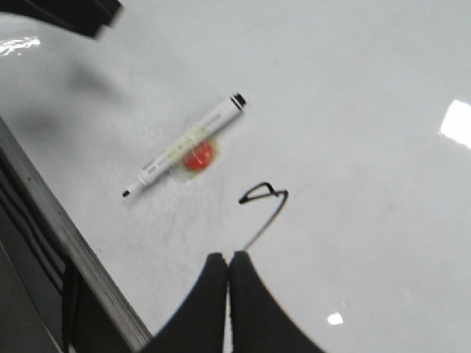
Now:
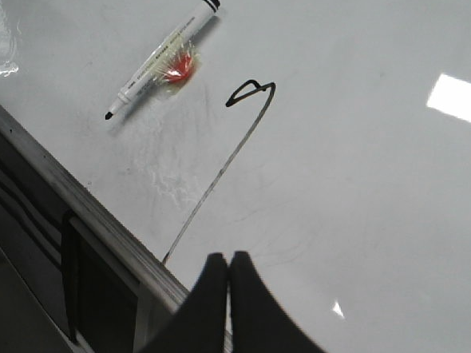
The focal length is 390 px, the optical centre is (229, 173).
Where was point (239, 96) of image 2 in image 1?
[253, 196]
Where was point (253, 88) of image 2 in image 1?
[267, 191]
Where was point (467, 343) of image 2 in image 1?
out of view
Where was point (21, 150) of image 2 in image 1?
[38, 201]
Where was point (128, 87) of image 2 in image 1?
[148, 171]
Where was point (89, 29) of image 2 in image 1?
[115, 90]
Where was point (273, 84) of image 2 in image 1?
[286, 192]
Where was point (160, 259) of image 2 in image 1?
hidden
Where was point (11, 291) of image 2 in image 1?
[6, 278]
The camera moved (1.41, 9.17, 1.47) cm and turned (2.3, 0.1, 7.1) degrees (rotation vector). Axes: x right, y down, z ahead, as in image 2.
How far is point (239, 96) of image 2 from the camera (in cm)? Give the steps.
Same point in image 1: (253, 196)
Lens distortion: small
Without the rotation = (253, 196) rotated by (-2.3, -0.1, -7.1) degrees = (256, 209)
Parallax in y = 209 - 96 = 113 px
Pixels from centre = 209 - 173 = 36 px
Depth = (focal length * move down - pixels from centre * move ahead) / parallax = (390 * 9.17 - 36 * 1.47) / 113 = (3576.3 - 52.92) / 113 = 3523.38 / 113 = 31.2 cm
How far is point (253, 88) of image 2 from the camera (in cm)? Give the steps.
Same point in image 1: (267, 191)
Lens distortion: small
Without the rotation = (267, 191) rotated by (-2.3, -0.1, -7.1) degrees = (269, 202)
Parallax in y = 202 - 88 = 114 px
Pixels from centre = 202 - 173 = 29 px
Depth = (focal length * move down - pixels from centre * move ahead) / parallax = (390 * 9.17 - 29 * 1.47) / 114 = (3576.3 - 42.63) / 114 = 3533.67 / 114 = 31.0 cm
